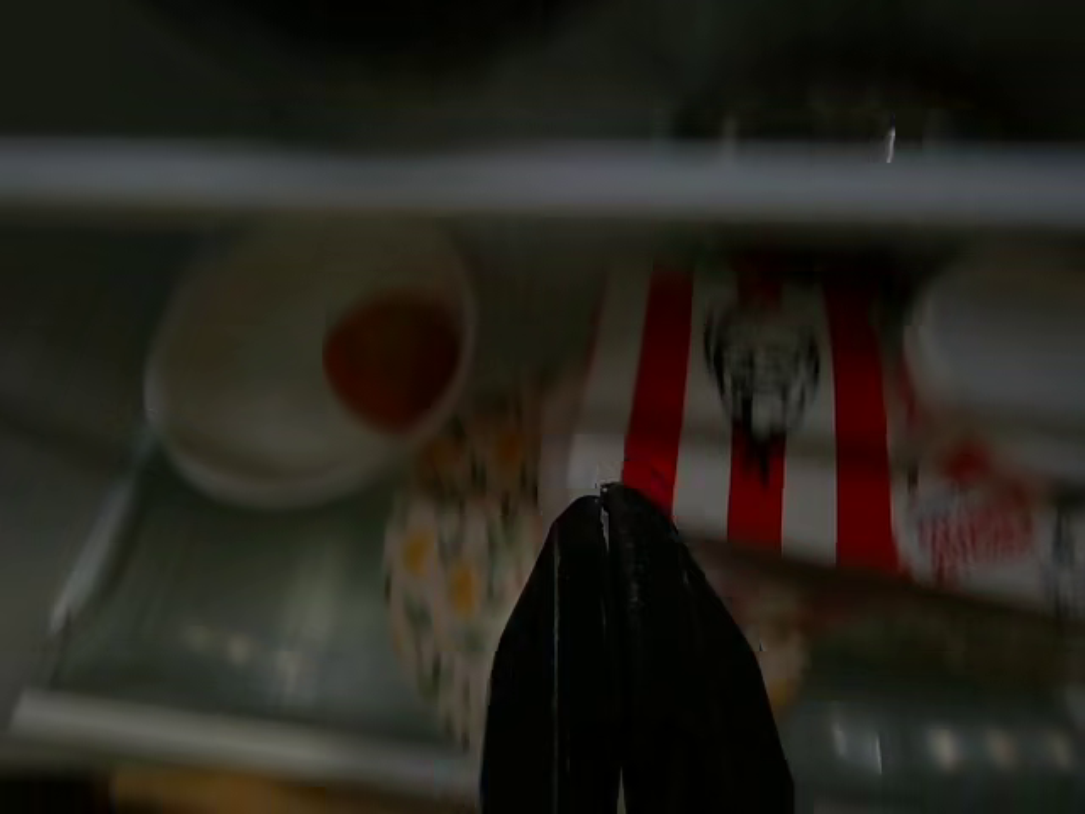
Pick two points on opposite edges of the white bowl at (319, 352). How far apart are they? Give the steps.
Real span ≈ 13.1 cm
Edges: (165, 447), (461, 265)
Apparent span = sqrt((461 - 165)^2 + (447 - 265)^2) = 347 px
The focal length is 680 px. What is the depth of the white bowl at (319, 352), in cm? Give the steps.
Depth = focal length * real span / apparent span = 680 * 13.1 / 347 = 25.7 cm
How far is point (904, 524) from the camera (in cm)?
15.9
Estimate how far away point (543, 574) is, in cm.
8.7
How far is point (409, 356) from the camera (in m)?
0.252
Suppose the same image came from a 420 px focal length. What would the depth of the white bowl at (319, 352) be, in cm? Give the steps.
Depth = focal length * real span / apparent span = 420 * 13.1 / 347 = 15.9 cm
